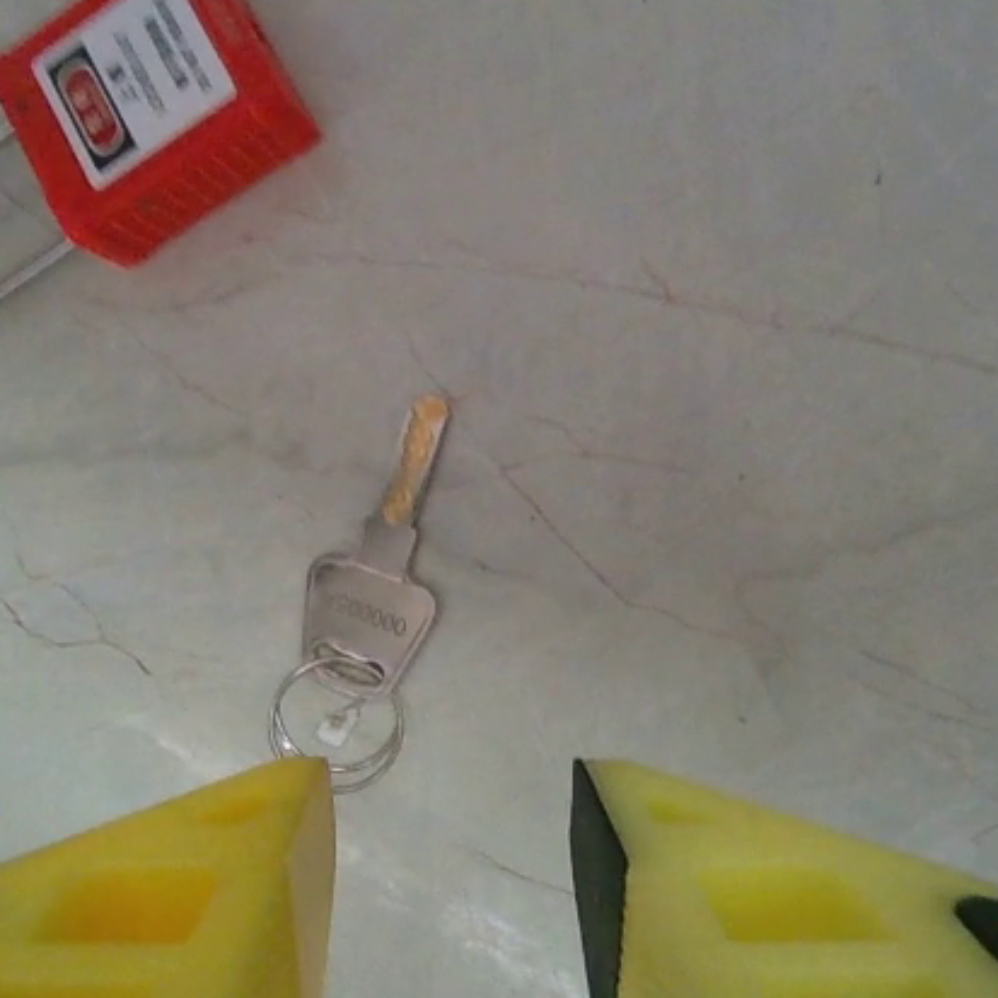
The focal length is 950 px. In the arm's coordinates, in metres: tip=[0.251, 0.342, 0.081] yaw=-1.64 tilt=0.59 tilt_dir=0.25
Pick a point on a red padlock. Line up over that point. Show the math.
Red padlock: pixel (148, 97)
Going straight down, the gripper lands at: (535, 697)
Gap right in the picture ≈ -0.059 m
Gap up in the picture ≈ 0.101 m
Picture right, in the arm's axes = (cos(yaw), sin(yaw)) = (cos(-1.64), sin(-1.64)) = (-0.069, -0.998)
Picture up, in the arm's axes = (-sin(yaw), cos(yaw)) = (0.998, -0.069)
Move = gap right × picture right + gap up × picture up = -0.059 × (-0.069, -0.998) + 0.101 × (0.998, -0.069) = (0.105, 0.052) m
New position = tip + move = (0.251, 0.342) + (0.105, 0.052) = (0.356, 0.394) m
Length of the move = √(0.105² + 0.052²) = 0.117 m
Lined up before moving (within 0.02 m)? 0.117 ≥ 0.02, so no
